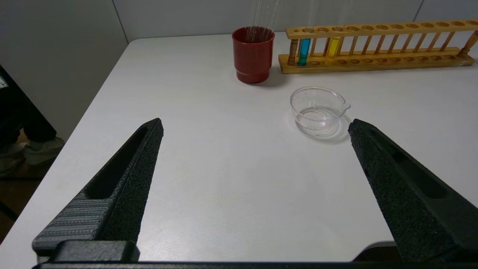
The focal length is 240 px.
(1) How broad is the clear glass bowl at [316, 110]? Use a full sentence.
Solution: The clear glass bowl at [316, 110] is roughly 89 mm across.
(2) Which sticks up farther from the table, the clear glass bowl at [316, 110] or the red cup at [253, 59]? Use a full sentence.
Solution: Of the clear glass bowl at [316, 110] and the red cup at [253, 59], the red cup is taller.
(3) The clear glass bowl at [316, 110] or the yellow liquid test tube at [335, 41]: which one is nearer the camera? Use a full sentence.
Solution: In the depth comparison of the clear glass bowl at [316, 110] and the yellow liquid test tube at [335, 41], the closer one is the clear glass bowl.
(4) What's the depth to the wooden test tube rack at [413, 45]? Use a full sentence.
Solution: From where the picture was taken, the wooden test tube rack at [413, 45] is about 551 mm away.
